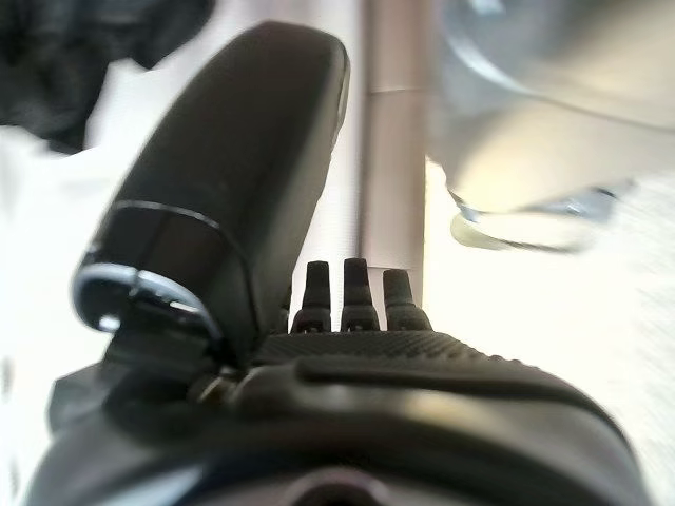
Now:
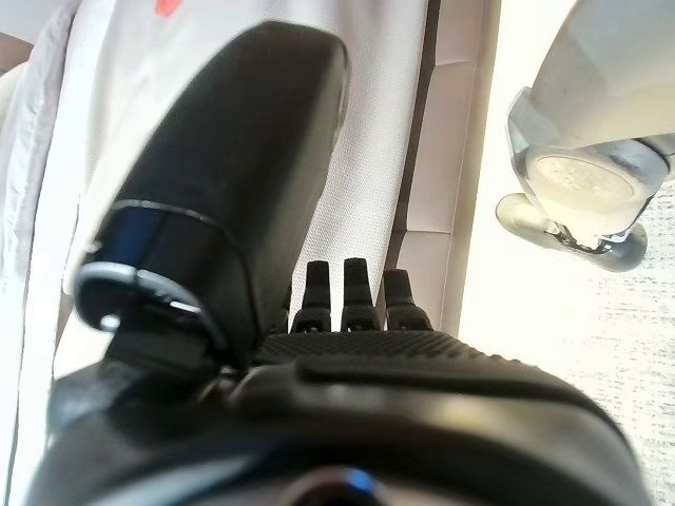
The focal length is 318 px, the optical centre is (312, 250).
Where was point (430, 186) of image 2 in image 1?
[378, 224]
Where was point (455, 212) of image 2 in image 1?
[403, 247]
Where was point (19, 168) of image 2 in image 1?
out of view
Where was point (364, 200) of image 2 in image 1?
[315, 251]
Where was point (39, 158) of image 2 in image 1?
out of view
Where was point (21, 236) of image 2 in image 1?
out of view
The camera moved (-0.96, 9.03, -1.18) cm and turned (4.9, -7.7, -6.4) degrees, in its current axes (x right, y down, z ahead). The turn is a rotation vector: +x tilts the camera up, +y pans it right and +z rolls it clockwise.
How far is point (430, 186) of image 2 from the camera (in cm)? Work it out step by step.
In image 1: (378, 224)
Lens distortion: small
Corrected for the turn = (378, 224) rotated by (-4.9, 7.7, 6.4) degrees = (425, 261)
Parallax in y = 261 − 186 = 75 px
Pixels from centre = 261 − 250 = 11 px
Depth = (focal length × move down − pixels from centre × move ahead) / parallax = (318 × 9.03 − 11 × (-1.18)) / 75 = (2871.54 − (-12.98)) / 75 = 2884.52 / 75 = 38.5 cm
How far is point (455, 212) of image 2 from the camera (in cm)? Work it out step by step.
In image 1: (403, 247)
Lens distortion: small
Corrected for the turn = (403, 247) rotated by (-4.9, 7.7, 6.4) degrees = (450, 288)
Parallax in y = 288 − 212 = 76 px
Pixels from centre = 288 − 250 = 38 px
Depth = (focal length × move down − pixels from centre × move ahead) / parallax = (318 × 9.03 − 38 × (-1.18)) / 76 = (2871.54 − (-44.84)) / 76 = 2916.38 / 76 = 38.4 cm
